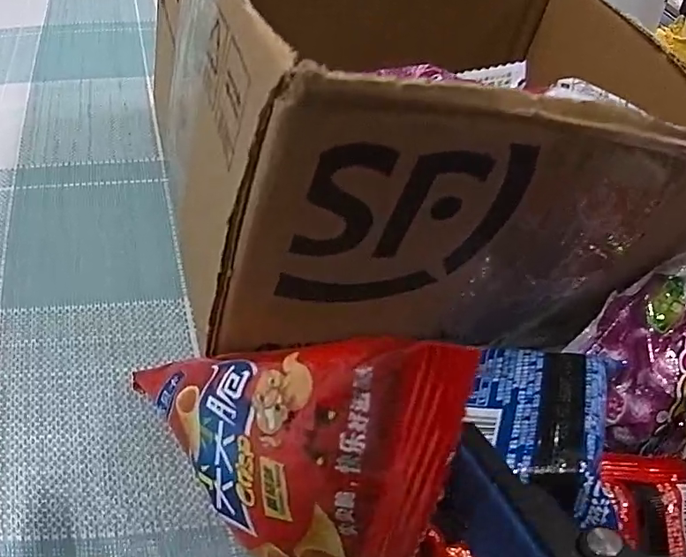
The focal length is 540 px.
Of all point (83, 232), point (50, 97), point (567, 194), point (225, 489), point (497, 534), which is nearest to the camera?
point (497, 534)

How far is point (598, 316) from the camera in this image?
0.184m

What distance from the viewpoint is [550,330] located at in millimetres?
191

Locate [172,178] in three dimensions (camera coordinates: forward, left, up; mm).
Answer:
(193, 62, 37)

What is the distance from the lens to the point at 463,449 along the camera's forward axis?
105 millimetres

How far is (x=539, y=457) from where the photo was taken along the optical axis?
13.0 centimetres

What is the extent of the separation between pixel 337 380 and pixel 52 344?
10.7cm

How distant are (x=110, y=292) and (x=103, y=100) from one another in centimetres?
12.0

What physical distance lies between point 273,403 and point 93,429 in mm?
71

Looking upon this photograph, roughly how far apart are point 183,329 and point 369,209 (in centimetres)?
8.6

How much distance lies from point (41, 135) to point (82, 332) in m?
0.110

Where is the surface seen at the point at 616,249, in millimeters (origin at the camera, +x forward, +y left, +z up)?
(161, -90, 9)

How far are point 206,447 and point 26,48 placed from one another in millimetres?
267

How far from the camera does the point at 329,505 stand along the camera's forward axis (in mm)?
93

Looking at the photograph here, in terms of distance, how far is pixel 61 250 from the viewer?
0.569ft

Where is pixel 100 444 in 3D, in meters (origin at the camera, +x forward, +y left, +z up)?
(0.135, 0.065, -0.047)

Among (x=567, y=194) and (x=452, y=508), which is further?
(x=567, y=194)

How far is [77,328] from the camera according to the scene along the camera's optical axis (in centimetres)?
15.6

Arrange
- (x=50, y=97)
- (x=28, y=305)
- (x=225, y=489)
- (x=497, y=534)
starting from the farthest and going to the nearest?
1. (x=50, y=97)
2. (x=28, y=305)
3. (x=225, y=489)
4. (x=497, y=534)

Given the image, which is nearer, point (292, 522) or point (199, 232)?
point (292, 522)

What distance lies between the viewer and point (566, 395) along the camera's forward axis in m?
0.143

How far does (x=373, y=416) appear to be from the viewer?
85 mm

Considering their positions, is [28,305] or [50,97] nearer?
[28,305]
